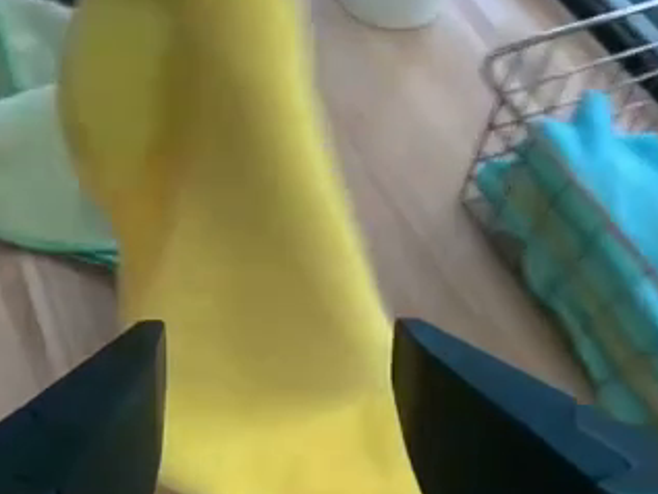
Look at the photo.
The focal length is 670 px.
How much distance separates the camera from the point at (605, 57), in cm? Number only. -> 59.5
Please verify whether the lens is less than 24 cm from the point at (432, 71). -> no
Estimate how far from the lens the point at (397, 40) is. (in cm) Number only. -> 55.7
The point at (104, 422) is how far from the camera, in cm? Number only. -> 6.7
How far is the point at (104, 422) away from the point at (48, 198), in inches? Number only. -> 14.0
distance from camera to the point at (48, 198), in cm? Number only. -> 38.8
